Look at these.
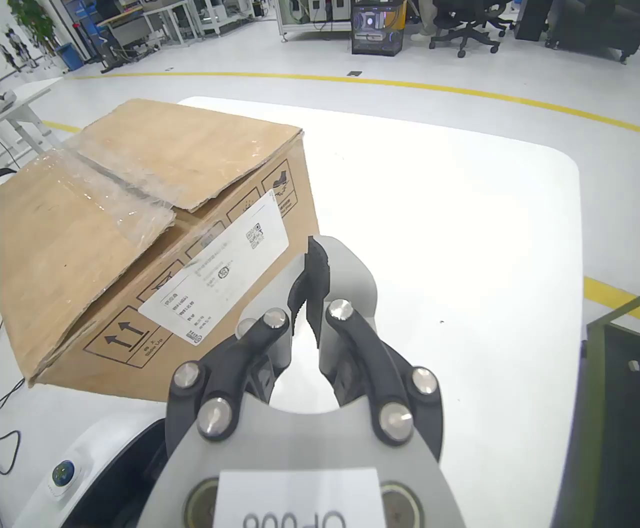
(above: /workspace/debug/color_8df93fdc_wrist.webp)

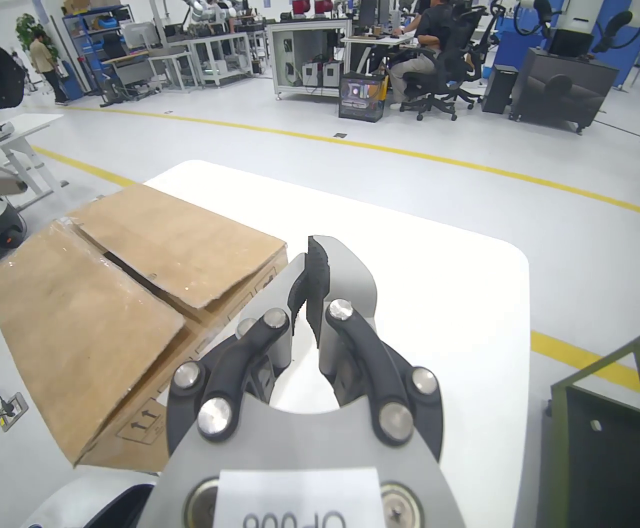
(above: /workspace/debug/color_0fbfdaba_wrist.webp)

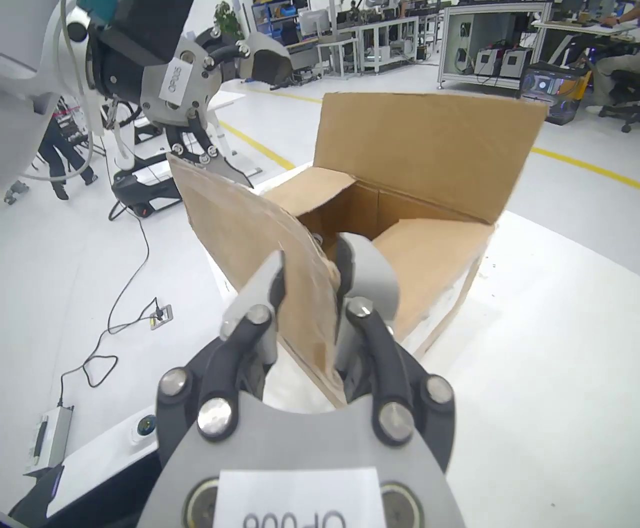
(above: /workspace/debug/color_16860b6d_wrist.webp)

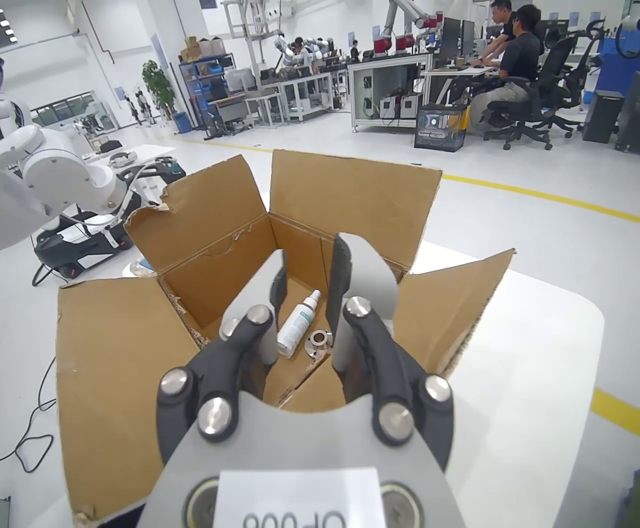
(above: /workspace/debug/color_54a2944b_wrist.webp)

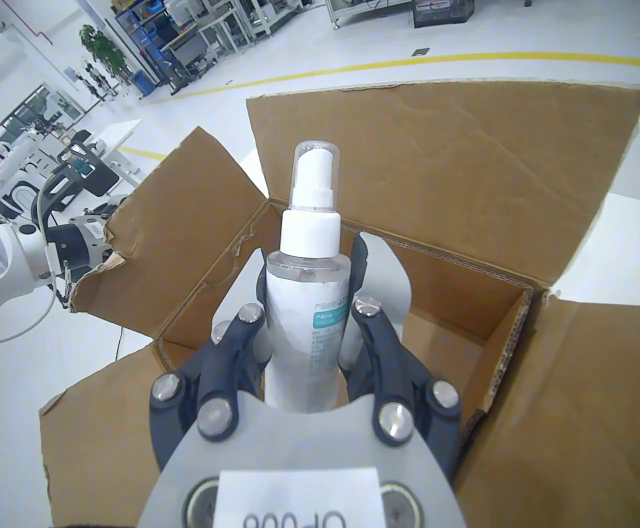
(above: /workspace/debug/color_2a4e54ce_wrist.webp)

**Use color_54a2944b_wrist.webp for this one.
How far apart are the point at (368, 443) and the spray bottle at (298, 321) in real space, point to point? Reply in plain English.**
About 0.37 m.

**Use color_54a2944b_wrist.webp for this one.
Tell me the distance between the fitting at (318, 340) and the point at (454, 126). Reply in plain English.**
Roughly 2.90 m in a straight line.

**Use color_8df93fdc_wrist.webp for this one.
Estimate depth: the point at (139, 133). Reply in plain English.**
Maybe 0.25 m.

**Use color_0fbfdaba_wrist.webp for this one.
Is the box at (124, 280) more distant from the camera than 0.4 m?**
no

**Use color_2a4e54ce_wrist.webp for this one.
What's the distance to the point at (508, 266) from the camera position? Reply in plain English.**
Approximately 0.17 m.

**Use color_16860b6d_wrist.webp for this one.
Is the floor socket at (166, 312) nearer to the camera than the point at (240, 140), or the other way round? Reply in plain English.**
The floor socket at (166, 312) is nearer.

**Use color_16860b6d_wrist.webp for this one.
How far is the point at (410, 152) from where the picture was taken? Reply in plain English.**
I'd say 0.30 m.

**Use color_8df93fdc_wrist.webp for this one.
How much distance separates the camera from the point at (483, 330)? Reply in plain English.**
Roughly 0.24 m.

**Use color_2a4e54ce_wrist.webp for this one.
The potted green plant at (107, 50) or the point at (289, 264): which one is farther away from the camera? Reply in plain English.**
The potted green plant at (107, 50) is the more distant one.

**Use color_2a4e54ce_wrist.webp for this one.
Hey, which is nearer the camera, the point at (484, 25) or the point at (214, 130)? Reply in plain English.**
The nearer one is the point at (484, 25).

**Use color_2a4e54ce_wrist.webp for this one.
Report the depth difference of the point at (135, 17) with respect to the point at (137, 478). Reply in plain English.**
by 3.66 m

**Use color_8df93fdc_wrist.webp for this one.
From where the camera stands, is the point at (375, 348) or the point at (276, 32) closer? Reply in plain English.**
The point at (375, 348) is closer to the camera.

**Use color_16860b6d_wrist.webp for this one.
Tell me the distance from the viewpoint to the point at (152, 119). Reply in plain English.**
Its depth is about 0.20 m.

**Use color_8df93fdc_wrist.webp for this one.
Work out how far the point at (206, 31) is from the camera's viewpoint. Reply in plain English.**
4.04 m or so.

